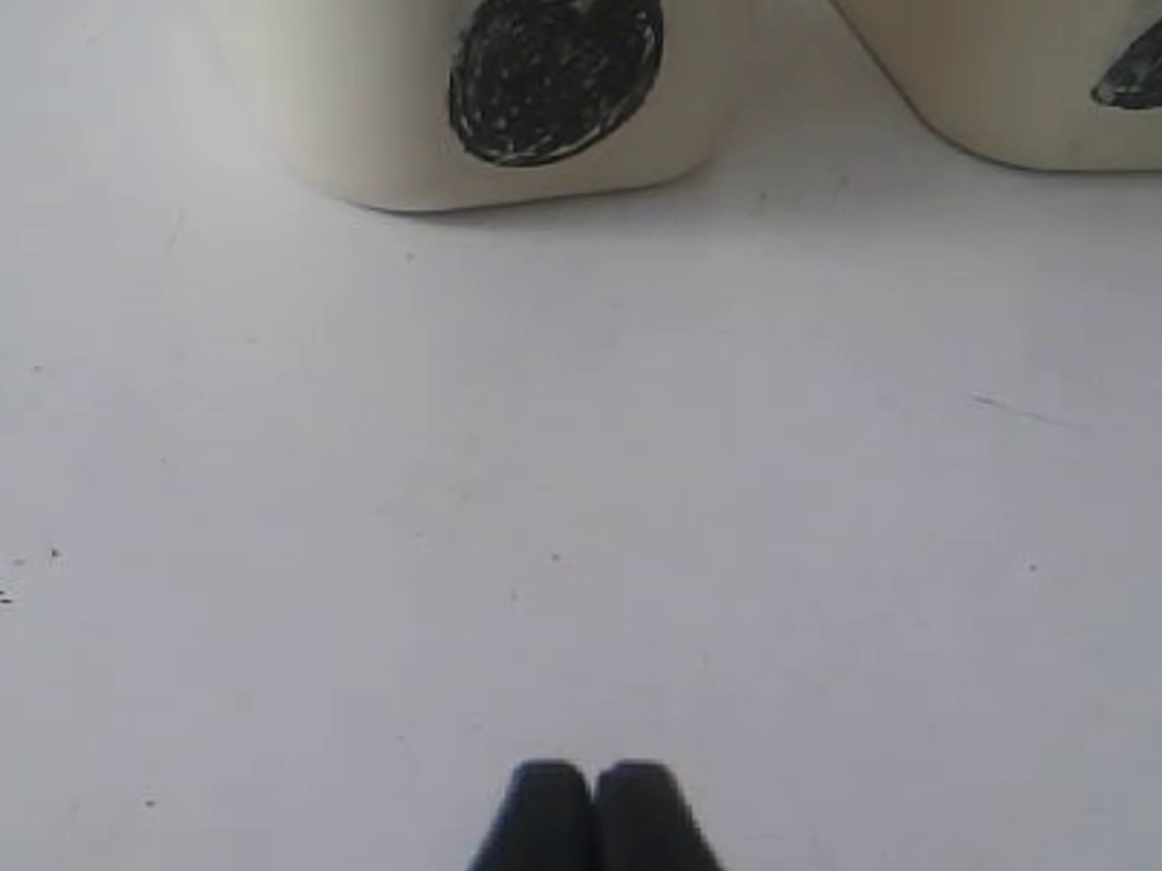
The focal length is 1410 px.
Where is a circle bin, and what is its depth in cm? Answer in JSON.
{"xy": [491, 1], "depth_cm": 43.5}
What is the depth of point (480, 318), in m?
0.442
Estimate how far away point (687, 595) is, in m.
0.358
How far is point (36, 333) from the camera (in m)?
0.408
